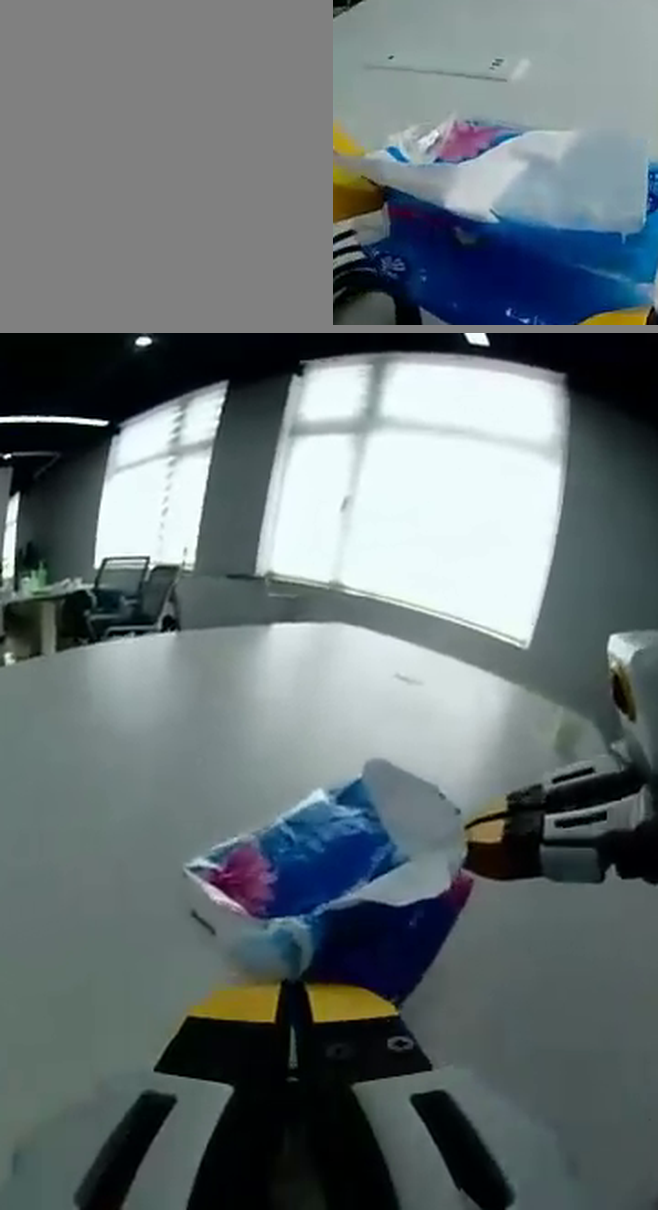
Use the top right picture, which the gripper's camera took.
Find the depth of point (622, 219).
approximately 10.4 cm
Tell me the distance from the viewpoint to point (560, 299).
approximately 11.2 cm
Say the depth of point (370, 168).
approximately 16.5 cm
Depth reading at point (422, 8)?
approximately 72.9 cm
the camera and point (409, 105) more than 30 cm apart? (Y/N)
Y
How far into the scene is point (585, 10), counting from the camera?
approximately 56.7 cm
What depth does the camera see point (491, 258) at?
approximately 12.6 cm
